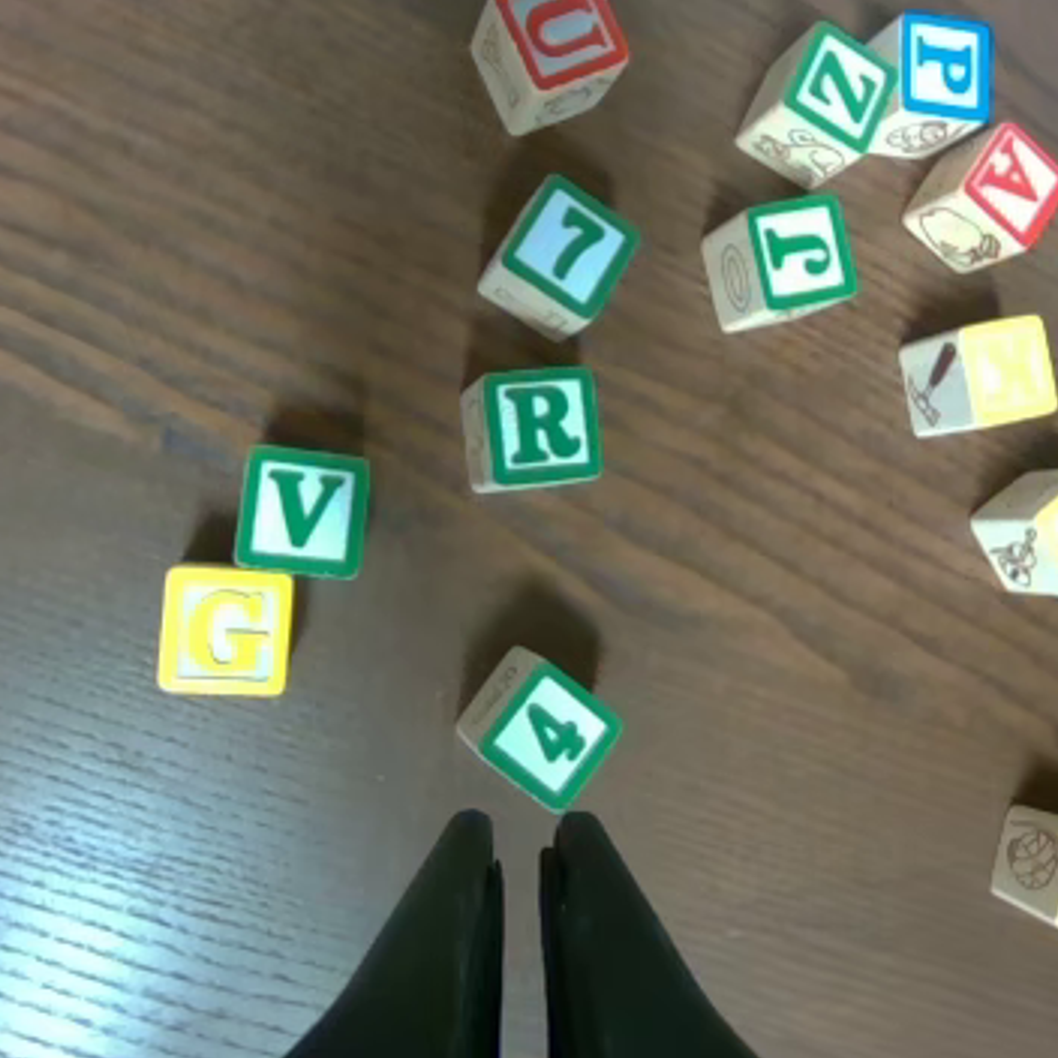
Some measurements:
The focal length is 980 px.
Side to side, the width of the yellow-faced cube at pixel (x=229, y=605) is about 0.03m.
The true width of the green-framed cube at pixel (x=305, y=488) is 0.03m.
The camera's distance to the yellow-faced cube at pixel (x=229, y=605) comes out to 0.24m.
